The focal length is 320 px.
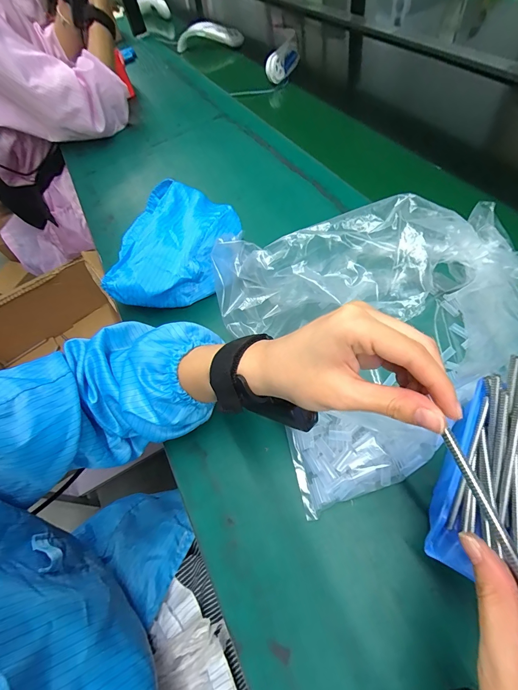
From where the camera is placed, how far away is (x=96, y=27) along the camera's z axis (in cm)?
64.2

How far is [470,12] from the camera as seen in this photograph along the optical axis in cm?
161.4

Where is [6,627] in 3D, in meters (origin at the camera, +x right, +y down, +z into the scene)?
(-0.137, 0.153, 0.174)

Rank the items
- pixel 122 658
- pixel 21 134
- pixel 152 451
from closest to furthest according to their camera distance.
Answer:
pixel 122 658 < pixel 21 134 < pixel 152 451

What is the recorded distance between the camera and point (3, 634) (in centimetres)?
17.2

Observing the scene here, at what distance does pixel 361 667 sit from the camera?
0.227 metres

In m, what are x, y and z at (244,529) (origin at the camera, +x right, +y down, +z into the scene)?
(-0.012, 0.161, 0.280)

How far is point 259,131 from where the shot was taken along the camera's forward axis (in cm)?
61.4

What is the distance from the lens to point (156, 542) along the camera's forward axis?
1.286 ft

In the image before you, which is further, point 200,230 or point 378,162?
point 378,162

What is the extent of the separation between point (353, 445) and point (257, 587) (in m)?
0.136

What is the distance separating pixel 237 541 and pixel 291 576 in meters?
0.051

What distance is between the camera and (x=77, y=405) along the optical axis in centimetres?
26.3

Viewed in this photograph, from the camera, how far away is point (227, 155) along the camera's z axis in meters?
0.594

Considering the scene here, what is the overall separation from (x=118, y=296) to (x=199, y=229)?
13.1 cm

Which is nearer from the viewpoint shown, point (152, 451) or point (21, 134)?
point (21, 134)

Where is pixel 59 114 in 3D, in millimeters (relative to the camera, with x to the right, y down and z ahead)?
(-408, -471, 657)

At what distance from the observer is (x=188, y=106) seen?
718 mm

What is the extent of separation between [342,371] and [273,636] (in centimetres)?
21.1

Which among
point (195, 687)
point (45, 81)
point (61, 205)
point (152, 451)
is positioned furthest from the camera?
point (152, 451)

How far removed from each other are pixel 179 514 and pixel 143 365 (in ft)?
0.923

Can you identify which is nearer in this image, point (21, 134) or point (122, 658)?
point (122, 658)

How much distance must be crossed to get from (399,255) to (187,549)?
1.347 ft
